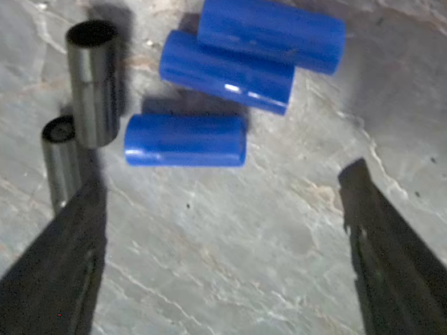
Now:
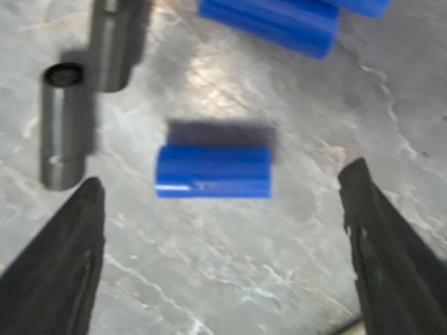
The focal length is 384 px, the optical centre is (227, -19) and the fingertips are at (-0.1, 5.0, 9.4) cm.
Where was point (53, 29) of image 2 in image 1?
[50, 87]
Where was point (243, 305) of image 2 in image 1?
[258, 325]
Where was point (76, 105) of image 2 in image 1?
[72, 157]
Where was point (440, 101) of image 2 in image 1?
[425, 143]
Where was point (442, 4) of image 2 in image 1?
[411, 49]
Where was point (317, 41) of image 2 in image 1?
[275, 101]
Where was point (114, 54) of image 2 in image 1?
[97, 115]
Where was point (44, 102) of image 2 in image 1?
[46, 155]
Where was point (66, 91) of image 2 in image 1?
[62, 146]
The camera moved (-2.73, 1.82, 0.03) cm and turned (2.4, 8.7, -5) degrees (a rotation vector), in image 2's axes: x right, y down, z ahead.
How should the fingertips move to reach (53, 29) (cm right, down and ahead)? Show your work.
In image 1: (50, 87)
Lens distortion: small
Without the rotation = (50, 87) rotated by (-2.4, -8.7, 5) degrees = (-40, 95)
Shift in x = -40 − 53 = -93 px
Pixels from centre = -40 − 227 = -267 px
Depth = (focal length × move right − pixels from centre × move ahead) / shift = (384 × (-2.73) − (-267) × 0.03) / (-93) = (-1048.32 − (-8.01)) / (-93) = -1040.31 / (-93) = 11.2 cm
Right of the camera = (x − centre x) × depth / focal length = (53 − 227) × 11.2 / 384 = -5.1 cm
Down from the camera = (y − centre y) × depth / focal length = (29 − (-19)) × 11.2 / 384 = 1.4 cm
Offset = (right, down, depth) − fingertips = (-5.1, 1.4, 11.2) − (-0.1, 5.0, 9.4) = (-5.0, -3.6, 1.8) cm
Between the fingers? no
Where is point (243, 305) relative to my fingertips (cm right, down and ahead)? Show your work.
In image 1: (258, 325)
Lens distortion: small
Without the rotation = (258, 325) rotated by (-2.4, -8.7, 5) degrees = (167, 356)
Shift in x = 167 − 243 = -76 px
Pixels from centre = 167 − 227 = -60 px
Depth = (focal length × move right − pixels from centre × move ahead) / shift = (384 × (-2.73) − (-60) × 0.03) / (-76) = (-1048.32 − (-1.8)) / (-76) = -1046.52 / (-76) = 13.8 cm
Right of the camera ≈ 0.6 cm
Down from the camera ≈ 11.0 cm
Offset = (right, down, depth) − fingertips = (0.6, 11.0, 13.8) − (-0.1, 5.0, 9.4) = (0.7, 6.0, 4.4) cm
Between the fingers? no
